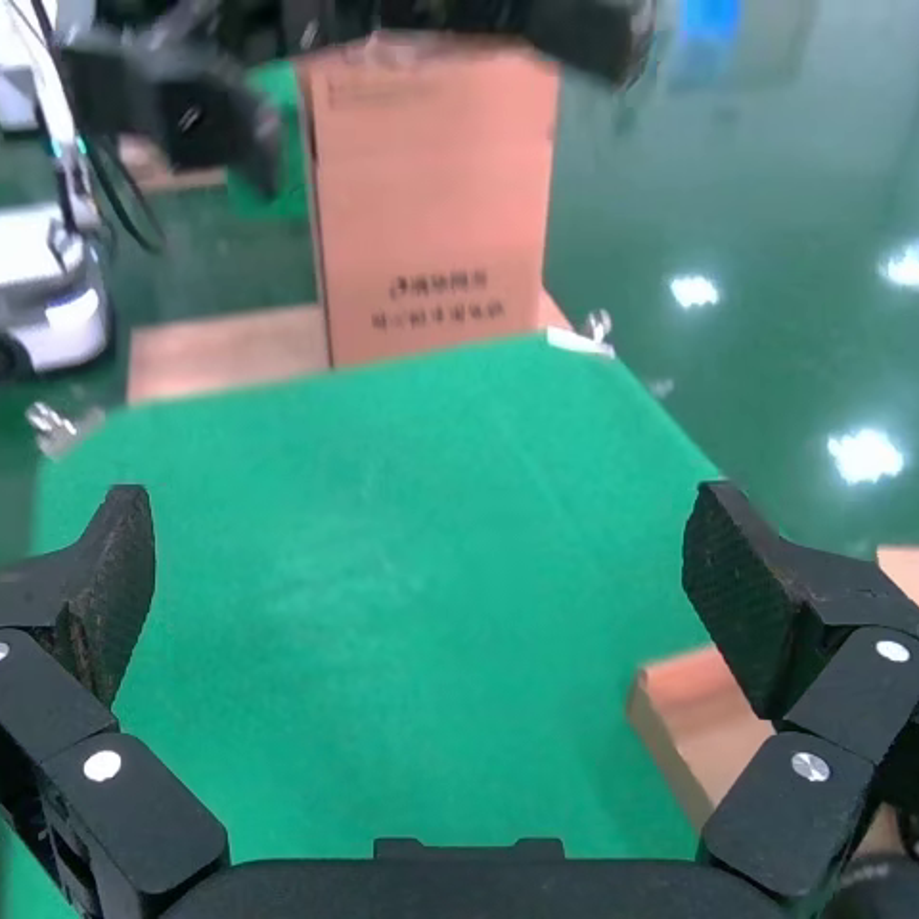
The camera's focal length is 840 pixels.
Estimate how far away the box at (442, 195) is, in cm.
142.1
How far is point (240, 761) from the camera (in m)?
0.544
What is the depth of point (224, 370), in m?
2.053
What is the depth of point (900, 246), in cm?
222.0
